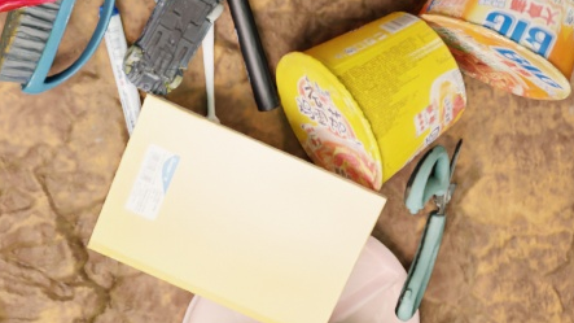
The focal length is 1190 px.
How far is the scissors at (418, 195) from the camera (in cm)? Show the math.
Edges: (439, 145), (402, 320)
True span across the view ≈ 15.4 cm
Span in pixels = sqrt((439 - 402)^2 + (320 - 145)^2) = 179 px
Depth = focal length * true span / span in pixels = 1190 * 15.4 / 179 = 102.4 cm
